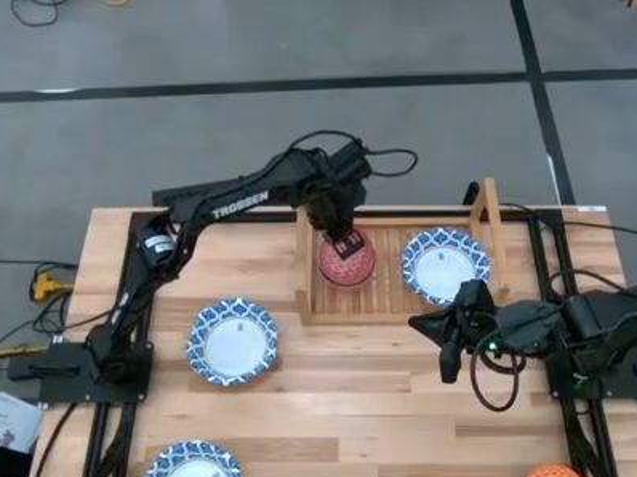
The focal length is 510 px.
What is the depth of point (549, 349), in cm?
70.4
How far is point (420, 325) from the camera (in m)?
0.78
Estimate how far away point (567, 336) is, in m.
0.67
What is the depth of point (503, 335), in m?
0.71
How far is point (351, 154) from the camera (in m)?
0.84
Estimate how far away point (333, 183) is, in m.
0.82
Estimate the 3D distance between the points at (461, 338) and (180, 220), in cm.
44.5
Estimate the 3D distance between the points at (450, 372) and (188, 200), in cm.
45.1
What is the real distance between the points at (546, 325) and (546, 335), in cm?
1.2
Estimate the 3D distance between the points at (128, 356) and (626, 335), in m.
0.87
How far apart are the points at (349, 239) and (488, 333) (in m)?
0.33
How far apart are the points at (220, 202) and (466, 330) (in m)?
0.41
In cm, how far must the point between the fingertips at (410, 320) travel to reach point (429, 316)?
3.2
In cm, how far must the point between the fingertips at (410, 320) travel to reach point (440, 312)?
5.0
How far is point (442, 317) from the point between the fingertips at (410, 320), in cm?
5.1
